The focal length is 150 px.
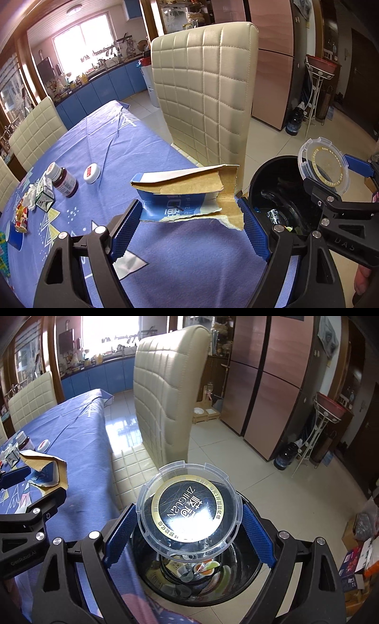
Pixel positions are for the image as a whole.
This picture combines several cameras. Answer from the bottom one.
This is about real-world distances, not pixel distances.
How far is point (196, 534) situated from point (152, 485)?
5.7 cm

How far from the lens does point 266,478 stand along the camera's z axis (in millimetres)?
1204

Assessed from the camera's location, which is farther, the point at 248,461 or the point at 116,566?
the point at 248,461

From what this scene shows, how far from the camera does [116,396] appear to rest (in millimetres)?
2475

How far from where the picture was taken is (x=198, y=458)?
1325mm

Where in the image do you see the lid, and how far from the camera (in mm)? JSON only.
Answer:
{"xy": [189, 512], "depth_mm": 109}

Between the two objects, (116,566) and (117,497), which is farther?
(117,497)

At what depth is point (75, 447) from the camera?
225mm

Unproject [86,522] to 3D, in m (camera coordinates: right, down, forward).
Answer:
(-0.125, 0.067, 0.137)

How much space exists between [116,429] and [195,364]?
1778 millimetres

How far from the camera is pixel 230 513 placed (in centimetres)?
10.9

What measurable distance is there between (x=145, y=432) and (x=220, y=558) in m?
0.54

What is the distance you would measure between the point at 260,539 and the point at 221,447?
1.42 metres

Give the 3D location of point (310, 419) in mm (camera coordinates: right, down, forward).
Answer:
(1377, -549, 1158)

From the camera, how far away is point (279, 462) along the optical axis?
1274mm

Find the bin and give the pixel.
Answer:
(248, 572)

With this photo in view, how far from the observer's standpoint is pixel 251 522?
9.4cm

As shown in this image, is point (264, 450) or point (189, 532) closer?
point (189, 532)

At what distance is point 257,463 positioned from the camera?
4.371ft
